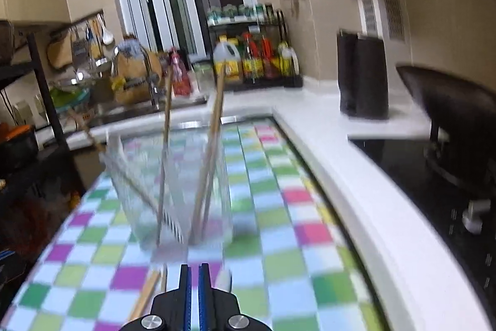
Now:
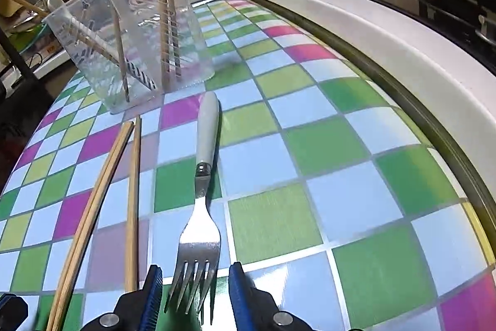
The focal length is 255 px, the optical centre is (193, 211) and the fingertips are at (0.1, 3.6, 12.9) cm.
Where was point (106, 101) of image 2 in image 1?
[137, 231]
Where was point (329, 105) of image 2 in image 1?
[311, 300]
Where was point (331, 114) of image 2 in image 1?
[310, 309]
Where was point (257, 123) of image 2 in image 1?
[255, 307]
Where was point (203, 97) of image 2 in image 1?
[220, 272]
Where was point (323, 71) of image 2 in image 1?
[317, 260]
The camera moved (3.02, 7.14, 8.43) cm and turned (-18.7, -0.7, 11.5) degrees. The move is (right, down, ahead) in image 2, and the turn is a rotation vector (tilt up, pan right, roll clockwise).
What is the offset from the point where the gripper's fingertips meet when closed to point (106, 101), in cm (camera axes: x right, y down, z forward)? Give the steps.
Match in image 1: (137, 231)
Lens distortion: too large to triangulate
Estimated depth ≈ 28.1 cm
Right of the camera ≈ -10.8 cm
Down from the camera ≈ -13.5 cm
Offset = (right, down, depth) - fingertips = (-10.8, -13.5, 28.1) - (0.1, 3.6, 12.9) = (-10.9, -17.1, 15.2) cm
Between the fingers? no
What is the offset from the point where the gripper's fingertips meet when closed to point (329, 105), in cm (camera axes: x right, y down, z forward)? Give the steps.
Match in image 1: (311, 300)
Lens distortion: too large to triangulate
Estimated depth ≈ 17.0 cm
Right of the camera ≈ 10.8 cm
Down from the camera ≈ -8.4 cm
Offset = (right, down, depth) - fingertips = (10.8, -8.4, 17.0) - (0.1, 3.6, 12.9) = (10.7, -12.0, 4.1) cm
Between the fingers? no
